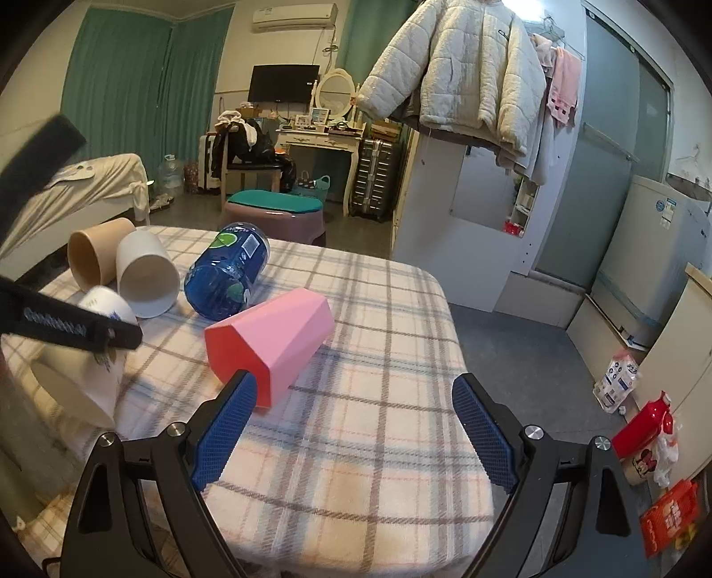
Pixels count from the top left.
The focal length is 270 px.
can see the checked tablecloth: yep
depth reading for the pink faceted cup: 0.17 m
